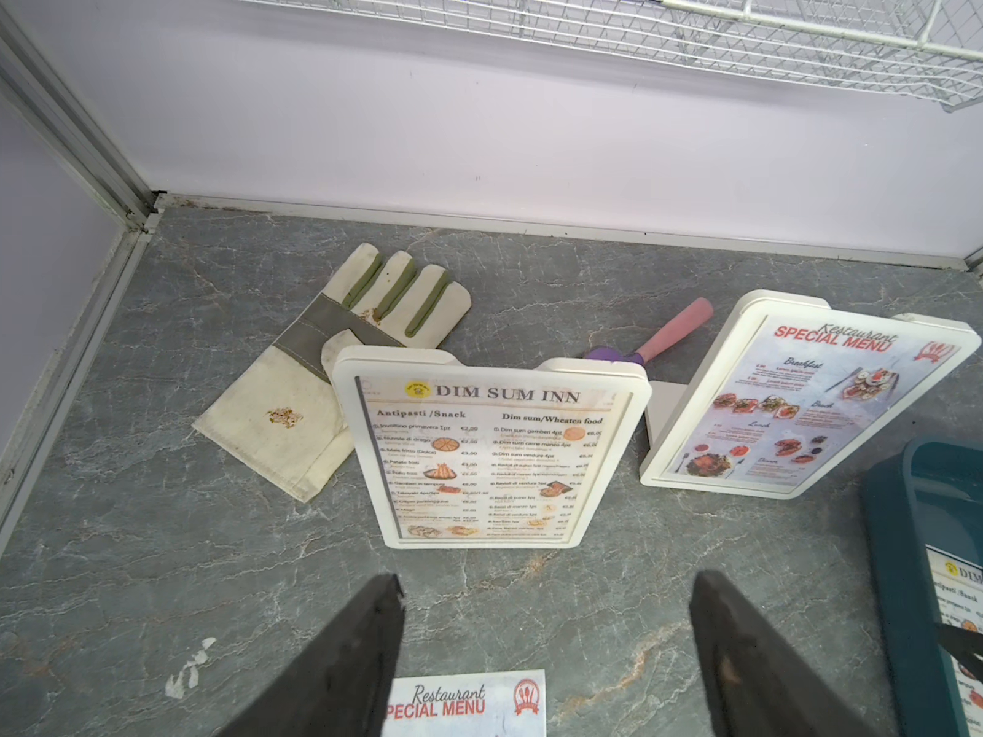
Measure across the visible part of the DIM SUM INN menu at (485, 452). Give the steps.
Physical span ≈ 16.6 cm
Edge pixels: (359, 453), (621, 452)
Apparent span = √((621 − 359)² + (453 − 452)²) = 262 px
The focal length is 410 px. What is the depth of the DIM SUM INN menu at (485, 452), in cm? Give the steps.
Depth = focal length × physical span / apparent span = 410 × 16.6 / 262 = 26.0 cm
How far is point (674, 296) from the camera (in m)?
0.529
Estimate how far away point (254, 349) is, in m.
0.417
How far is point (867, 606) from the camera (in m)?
0.400
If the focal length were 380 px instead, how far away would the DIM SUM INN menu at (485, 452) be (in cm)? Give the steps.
Depth = focal length × physical span / apparent span = 380 × 16.6 / 262 = 24.1 cm
